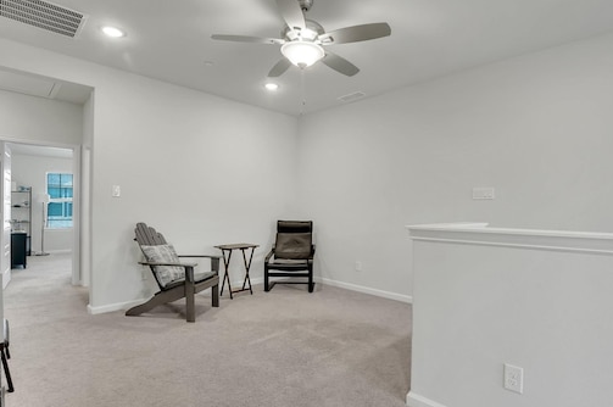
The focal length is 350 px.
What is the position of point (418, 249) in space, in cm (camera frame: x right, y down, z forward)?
(67, 27, 201)

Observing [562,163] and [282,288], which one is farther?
[282,288]

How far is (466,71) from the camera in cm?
372

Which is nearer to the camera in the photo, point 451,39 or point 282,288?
point 451,39

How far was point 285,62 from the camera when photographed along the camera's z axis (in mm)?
2873

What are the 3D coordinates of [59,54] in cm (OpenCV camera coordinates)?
(-242, -146, 358)

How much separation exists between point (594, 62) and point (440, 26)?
1.42 meters

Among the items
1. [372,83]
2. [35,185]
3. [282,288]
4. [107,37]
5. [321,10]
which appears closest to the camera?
[321,10]

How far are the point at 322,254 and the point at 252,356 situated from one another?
2727mm

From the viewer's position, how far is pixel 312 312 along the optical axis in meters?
3.82

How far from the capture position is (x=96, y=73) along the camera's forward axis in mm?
3820

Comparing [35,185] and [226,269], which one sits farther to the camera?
[35,185]

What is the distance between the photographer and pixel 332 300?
432 cm

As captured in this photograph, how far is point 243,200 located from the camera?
16.7 feet

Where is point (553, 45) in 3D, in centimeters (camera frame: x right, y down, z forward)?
(229, -145, 308)

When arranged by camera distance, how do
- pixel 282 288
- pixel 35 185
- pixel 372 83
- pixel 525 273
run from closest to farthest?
1. pixel 525 273
2. pixel 372 83
3. pixel 282 288
4. pixel 35 185

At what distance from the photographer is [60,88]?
4389 millimetres

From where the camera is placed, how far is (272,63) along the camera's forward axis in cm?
371

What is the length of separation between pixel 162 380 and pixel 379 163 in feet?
11.3

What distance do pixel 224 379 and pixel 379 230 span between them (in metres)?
2.81

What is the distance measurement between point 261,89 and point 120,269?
271cm

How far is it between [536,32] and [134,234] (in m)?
4.48

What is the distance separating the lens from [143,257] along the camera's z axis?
13.6 feet
